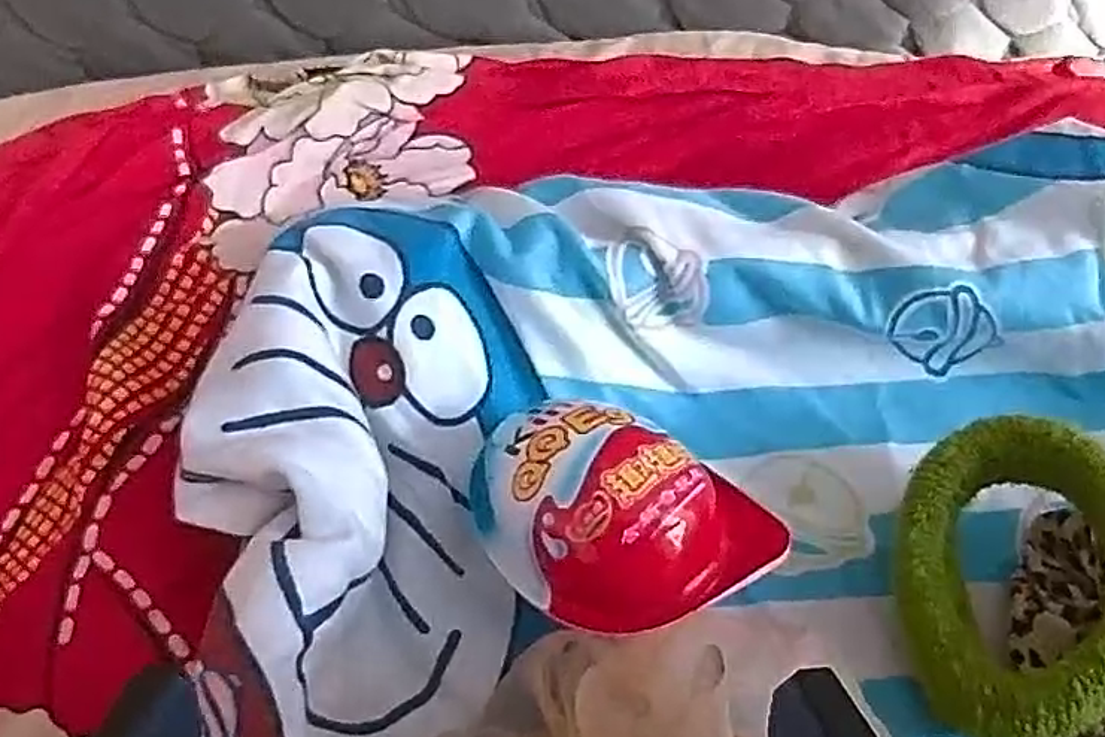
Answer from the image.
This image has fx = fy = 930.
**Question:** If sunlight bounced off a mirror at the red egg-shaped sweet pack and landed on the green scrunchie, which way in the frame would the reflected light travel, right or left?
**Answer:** right

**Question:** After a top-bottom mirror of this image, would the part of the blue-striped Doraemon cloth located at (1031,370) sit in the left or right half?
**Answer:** right

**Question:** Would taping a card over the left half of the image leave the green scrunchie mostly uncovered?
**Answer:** yes

